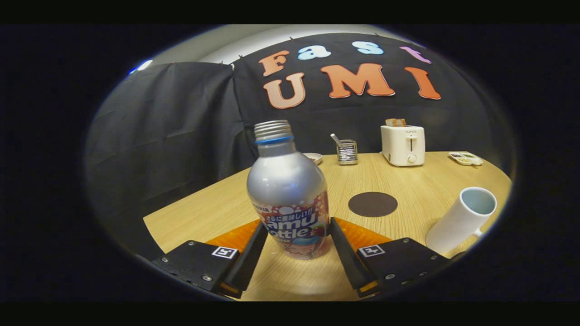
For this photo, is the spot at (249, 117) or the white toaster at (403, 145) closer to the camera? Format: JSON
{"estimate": "white toaster at (403, 145)"}
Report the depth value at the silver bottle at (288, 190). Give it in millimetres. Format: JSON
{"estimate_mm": 102}
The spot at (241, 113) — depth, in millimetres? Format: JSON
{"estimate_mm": 1229}
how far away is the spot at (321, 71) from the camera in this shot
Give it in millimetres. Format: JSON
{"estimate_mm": 761}
